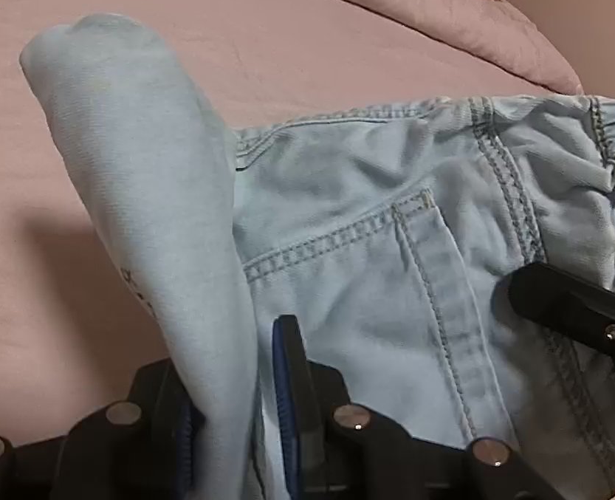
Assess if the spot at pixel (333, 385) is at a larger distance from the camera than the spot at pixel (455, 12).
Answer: Nope.
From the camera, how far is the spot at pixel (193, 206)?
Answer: 10.7 cm.
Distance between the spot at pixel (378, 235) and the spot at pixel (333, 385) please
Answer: 6.7 cm.
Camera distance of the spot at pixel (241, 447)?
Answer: 10.0 cm.
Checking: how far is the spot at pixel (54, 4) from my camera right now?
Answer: 27.6 cm.
